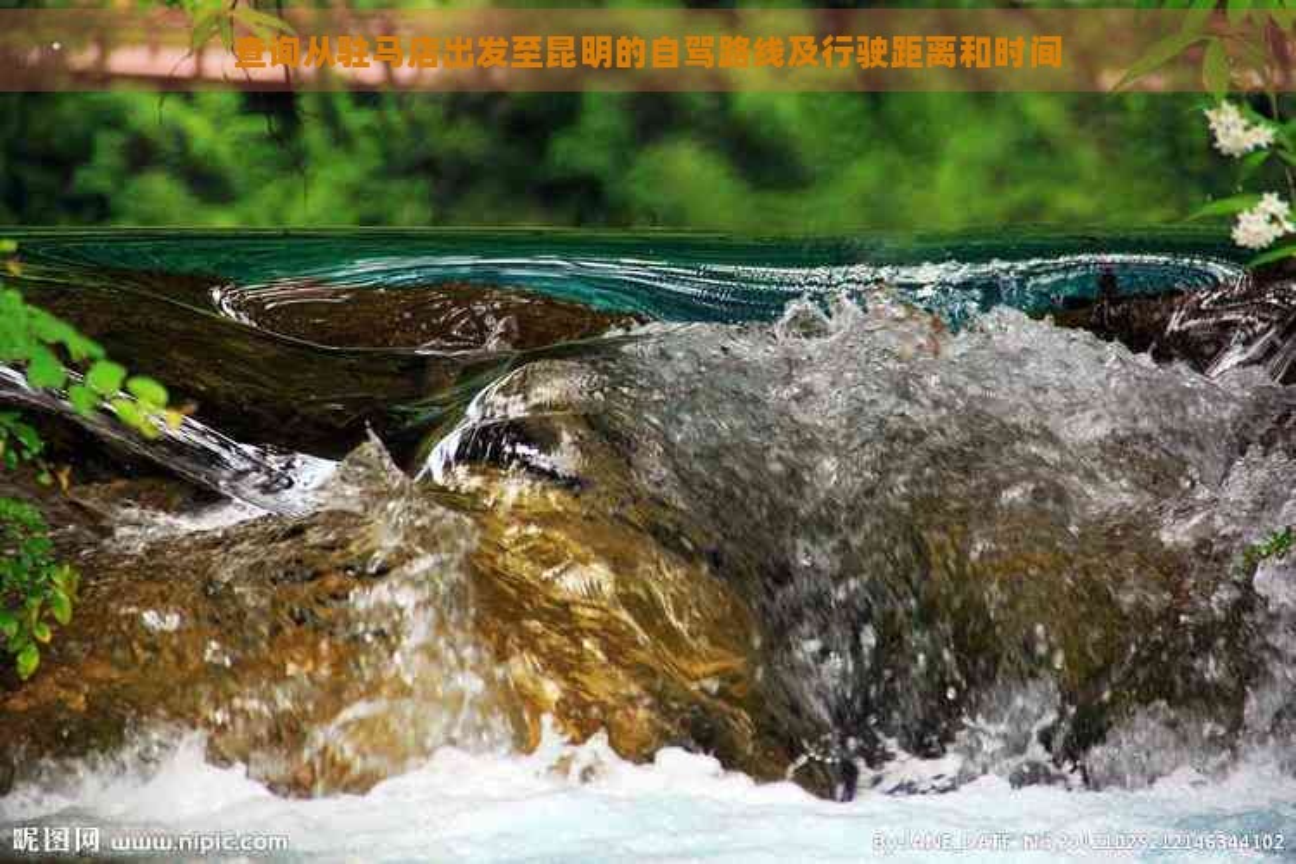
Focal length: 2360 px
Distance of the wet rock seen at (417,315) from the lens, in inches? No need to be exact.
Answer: 107
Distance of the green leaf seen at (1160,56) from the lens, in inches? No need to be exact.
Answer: 64
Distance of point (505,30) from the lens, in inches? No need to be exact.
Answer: 125
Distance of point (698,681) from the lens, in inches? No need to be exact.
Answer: 71
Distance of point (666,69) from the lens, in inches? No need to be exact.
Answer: 126
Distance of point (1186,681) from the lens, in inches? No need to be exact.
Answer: 76
